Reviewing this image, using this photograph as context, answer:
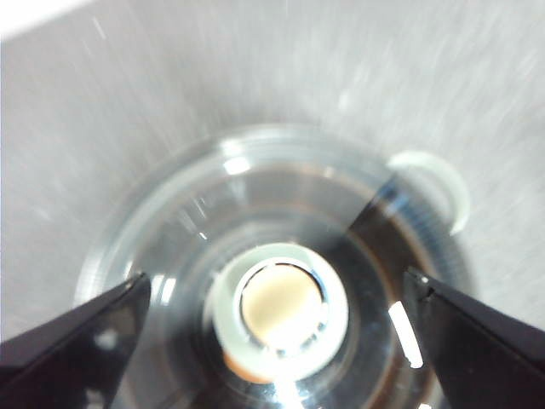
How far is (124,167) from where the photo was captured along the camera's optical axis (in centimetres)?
41.5

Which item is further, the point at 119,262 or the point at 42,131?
the point at 42,131

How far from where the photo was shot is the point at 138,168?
0.416 m

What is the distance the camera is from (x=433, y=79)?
0.448m

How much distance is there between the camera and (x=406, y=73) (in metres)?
0.450

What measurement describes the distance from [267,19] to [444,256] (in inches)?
14.11

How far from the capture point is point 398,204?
0.865 feet

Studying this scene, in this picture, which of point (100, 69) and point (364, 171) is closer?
point (364, 171)

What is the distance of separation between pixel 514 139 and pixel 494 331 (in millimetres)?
411

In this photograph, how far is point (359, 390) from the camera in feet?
1.003

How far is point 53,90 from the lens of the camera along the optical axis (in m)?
0.443

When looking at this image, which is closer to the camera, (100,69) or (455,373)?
(455,373)

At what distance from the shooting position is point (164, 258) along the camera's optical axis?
0.278m

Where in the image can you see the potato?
(240,369)

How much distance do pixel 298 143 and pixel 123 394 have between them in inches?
8.14

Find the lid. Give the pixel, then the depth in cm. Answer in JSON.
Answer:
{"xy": [171, 221], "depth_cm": 26.6}

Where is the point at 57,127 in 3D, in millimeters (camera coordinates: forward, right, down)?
(429, -244, -86)

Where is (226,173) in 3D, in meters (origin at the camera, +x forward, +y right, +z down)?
(0.263, -0.035, -0.022)

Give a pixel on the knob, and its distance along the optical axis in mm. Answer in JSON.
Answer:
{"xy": [281, 308], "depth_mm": 186}

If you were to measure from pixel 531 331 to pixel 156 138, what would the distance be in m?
0.402
